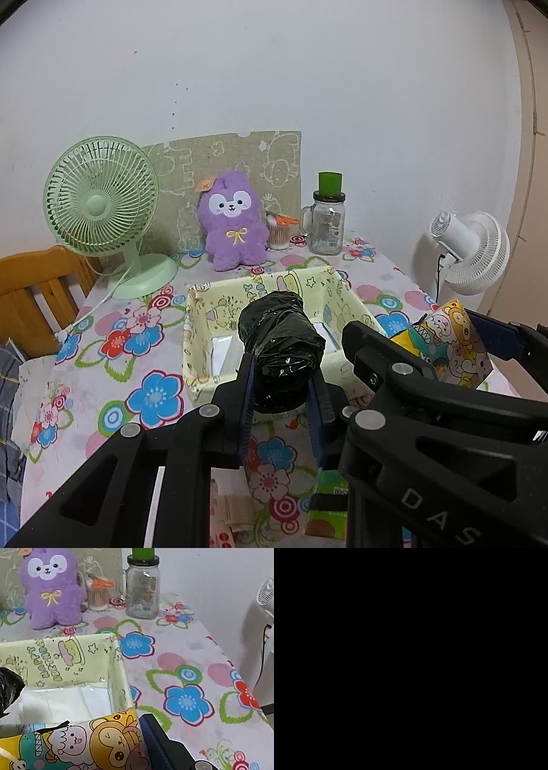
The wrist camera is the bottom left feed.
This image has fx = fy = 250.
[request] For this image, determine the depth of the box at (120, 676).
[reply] 27.4 centimetres.
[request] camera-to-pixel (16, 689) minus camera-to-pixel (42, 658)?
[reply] -15.8 centimetres.
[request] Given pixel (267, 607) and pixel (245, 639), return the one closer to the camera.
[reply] Pixel (267, 607).
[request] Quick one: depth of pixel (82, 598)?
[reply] 54.4 centimetres.
